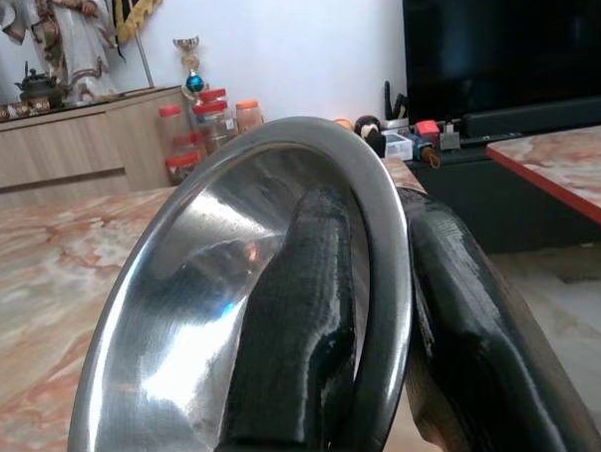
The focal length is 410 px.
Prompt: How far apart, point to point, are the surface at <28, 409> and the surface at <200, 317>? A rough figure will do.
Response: 0.22 m

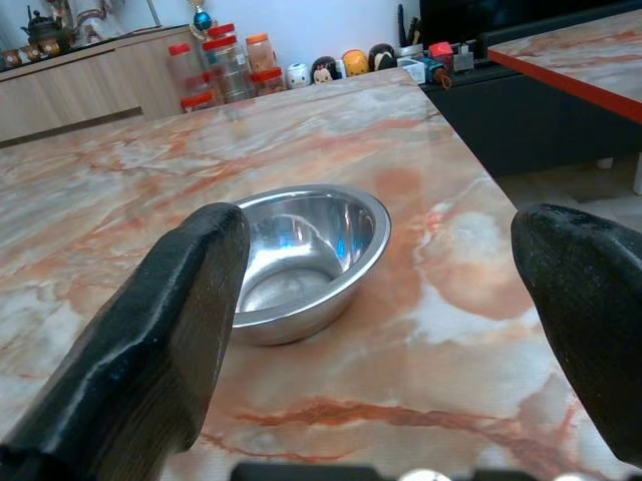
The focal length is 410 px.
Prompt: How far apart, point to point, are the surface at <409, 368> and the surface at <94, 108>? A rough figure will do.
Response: 1.23 m

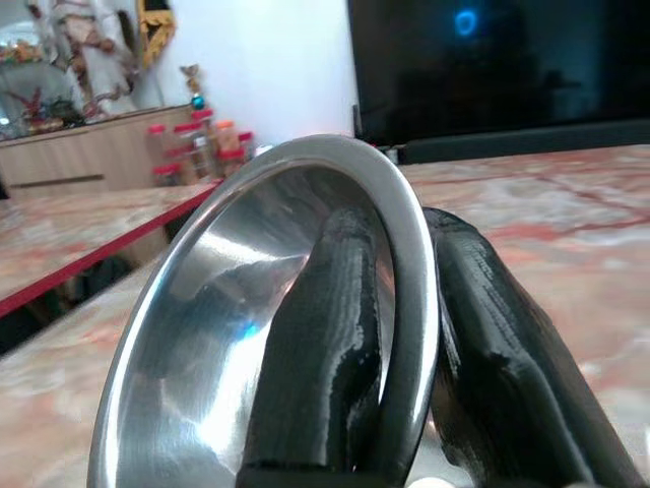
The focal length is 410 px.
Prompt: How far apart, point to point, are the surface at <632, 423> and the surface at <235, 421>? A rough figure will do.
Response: 0.20 m

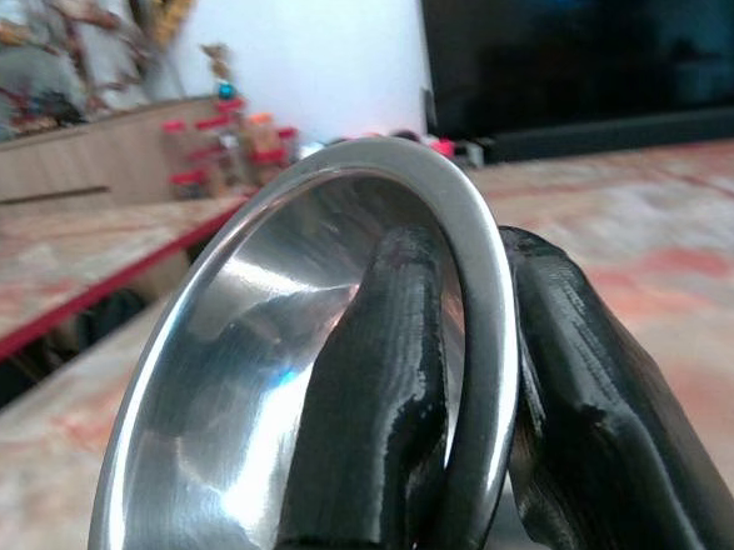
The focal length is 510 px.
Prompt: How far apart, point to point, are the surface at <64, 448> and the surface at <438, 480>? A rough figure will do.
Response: 0.33 m

